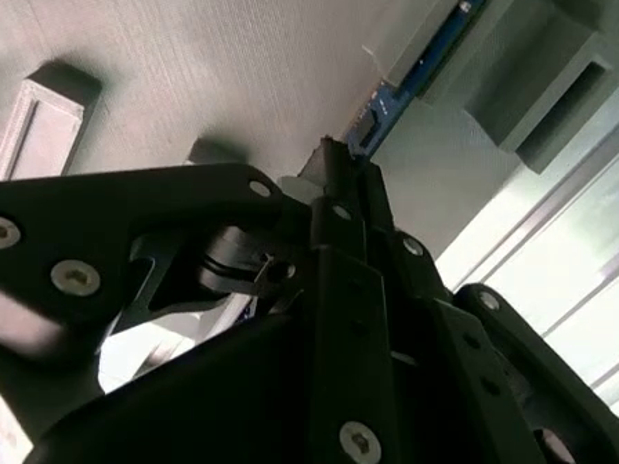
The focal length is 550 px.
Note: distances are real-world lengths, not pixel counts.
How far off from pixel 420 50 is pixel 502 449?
8.9 centimetres

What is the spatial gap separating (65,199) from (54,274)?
0.02 metres

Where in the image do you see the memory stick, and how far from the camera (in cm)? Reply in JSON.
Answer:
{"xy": [429, 54], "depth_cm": 12.9}

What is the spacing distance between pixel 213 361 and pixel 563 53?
0.11 meters

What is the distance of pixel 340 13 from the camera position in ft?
0.47

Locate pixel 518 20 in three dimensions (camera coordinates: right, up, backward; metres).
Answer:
(0.057, 0.057, -0.146)

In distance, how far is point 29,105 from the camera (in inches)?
5.69

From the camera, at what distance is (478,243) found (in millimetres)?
191

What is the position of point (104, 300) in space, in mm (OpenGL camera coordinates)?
(-28, -9, -75)

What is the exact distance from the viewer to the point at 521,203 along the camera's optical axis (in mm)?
183

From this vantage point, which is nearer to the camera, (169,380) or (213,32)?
(169,380)

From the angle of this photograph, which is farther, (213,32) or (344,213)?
(213,32)

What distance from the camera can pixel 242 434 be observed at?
0.07 m

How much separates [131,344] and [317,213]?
130 millimetres

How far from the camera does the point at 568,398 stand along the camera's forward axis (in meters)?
0.10

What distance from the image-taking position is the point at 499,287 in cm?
20.2

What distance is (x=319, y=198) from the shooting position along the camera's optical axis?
4.98 inches

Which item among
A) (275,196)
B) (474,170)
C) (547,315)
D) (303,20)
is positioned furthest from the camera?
(547,315)
